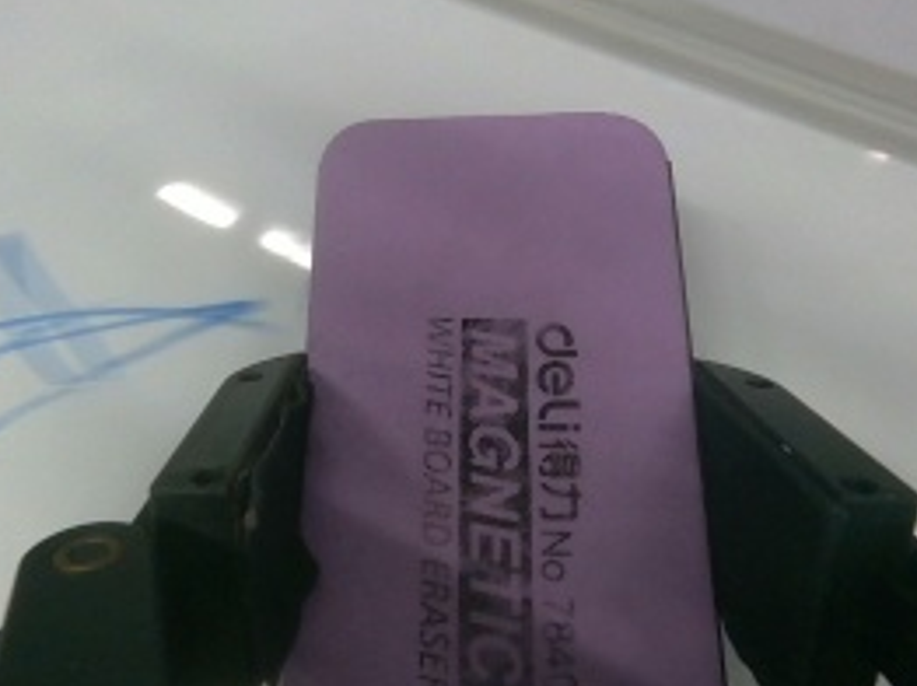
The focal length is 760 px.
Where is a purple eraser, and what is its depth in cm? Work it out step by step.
Pixel: (505, 670)
Endpoints: (309, 456), (694, 456)
Apparent size = 694 - 309 = 385 px
True size ≈ 4.3 cm
Distance from the camera = focal length · true size / apparent size = 760 · 4.3 / 385 = 8.5 cm
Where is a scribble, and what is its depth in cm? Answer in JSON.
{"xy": [47, 334], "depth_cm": 13.4}
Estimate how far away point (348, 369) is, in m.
0.089
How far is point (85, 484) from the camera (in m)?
0.125
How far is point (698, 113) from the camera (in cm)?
14.4
